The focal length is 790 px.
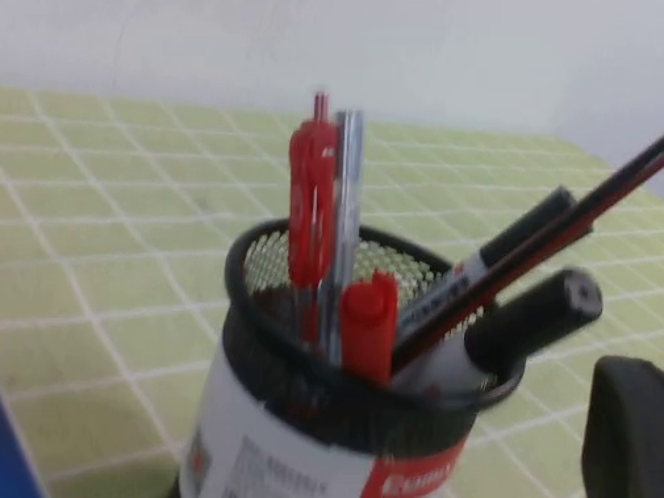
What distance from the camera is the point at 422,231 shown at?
21.55 inches

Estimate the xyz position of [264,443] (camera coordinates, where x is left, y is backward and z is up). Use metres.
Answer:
(0.018, -0.211, -0.051)

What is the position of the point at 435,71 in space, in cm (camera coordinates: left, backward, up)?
(-9.7, -74.4, 16.6)

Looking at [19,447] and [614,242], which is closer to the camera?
[19,447]

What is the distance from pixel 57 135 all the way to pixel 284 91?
0.218 metres

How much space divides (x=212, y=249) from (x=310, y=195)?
0.202 meters

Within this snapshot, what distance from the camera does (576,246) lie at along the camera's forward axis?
621mm

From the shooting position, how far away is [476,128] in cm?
82.1

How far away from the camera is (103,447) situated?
0.291 meters

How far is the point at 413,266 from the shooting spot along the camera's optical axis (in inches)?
10.60

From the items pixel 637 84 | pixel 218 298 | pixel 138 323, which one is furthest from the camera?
pixel 637 84

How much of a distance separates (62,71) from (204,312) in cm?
25.9

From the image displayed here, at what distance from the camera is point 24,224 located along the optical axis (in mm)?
401

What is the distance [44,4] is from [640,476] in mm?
522

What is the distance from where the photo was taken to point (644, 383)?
0.102 metres

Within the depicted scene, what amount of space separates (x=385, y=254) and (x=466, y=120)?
0.564 m

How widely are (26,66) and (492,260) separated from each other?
1.350ft

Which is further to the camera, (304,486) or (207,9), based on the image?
(207,9)

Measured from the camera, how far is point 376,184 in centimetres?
59.9

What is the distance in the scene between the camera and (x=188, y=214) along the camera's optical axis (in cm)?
46.4

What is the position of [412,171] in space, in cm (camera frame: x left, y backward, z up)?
(-6.6, -64.8, 6.4)

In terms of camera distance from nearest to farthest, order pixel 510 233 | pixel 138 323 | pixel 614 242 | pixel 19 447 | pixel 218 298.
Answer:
pixel 19 447, pixel 510 233, pixel 138 323, pixel 218 298, pixel 614 242

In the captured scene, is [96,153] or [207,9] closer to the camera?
[96,153]
